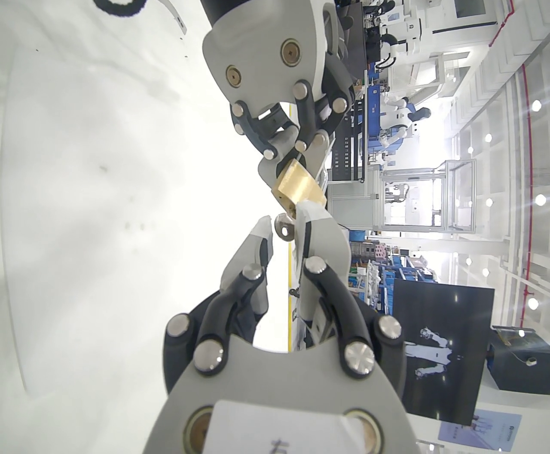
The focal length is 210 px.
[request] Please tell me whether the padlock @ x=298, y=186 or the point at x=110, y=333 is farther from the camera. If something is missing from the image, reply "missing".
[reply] the point at x=110, y=333
